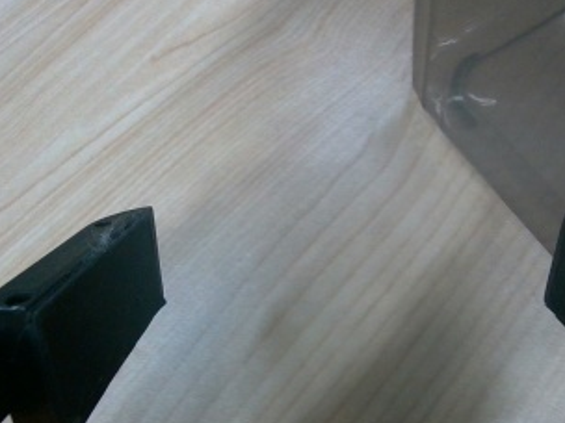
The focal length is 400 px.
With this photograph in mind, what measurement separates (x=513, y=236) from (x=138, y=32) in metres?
0.177

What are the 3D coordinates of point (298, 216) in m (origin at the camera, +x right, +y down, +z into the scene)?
(0.006, 0.002, 0.143)

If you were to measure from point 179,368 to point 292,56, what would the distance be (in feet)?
0.412

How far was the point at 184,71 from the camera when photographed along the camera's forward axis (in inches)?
6.83

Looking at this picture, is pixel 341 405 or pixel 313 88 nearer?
pixel 341 405

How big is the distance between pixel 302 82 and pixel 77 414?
5.26 inches

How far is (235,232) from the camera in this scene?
0.145 m

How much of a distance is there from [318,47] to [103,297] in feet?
0.441

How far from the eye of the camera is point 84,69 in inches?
7.23

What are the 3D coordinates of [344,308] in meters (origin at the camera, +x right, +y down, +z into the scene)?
(0.020, 0.032, 0.129)

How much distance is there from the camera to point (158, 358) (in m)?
0.135

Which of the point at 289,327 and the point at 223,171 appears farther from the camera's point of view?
the point at 223,171

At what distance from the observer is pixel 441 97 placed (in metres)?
0.149

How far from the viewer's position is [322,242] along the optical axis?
138 mm

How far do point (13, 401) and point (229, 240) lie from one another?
3.46 inches

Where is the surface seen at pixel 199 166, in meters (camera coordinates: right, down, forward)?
(-0.031, -0.017, 0.157)

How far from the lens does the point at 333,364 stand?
12.4cm

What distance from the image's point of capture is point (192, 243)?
14.6 cm

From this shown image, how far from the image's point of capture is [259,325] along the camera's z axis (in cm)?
13.2

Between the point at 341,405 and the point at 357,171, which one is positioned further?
the point at 357,171
